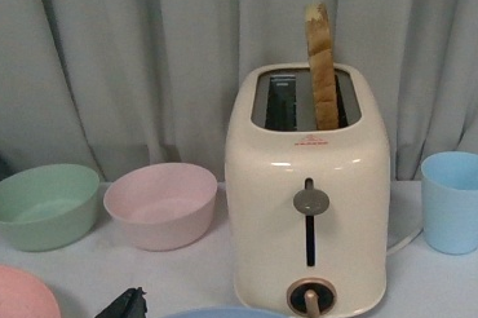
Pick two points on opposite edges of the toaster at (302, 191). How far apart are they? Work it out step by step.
Actual size ~ 12.4 cm
Edge pixels: (226, 191), (389, 191)
Apparent size = 389 - 226 = 163 px
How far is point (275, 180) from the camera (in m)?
0.369
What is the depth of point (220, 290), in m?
0.481
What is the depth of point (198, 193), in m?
0.592
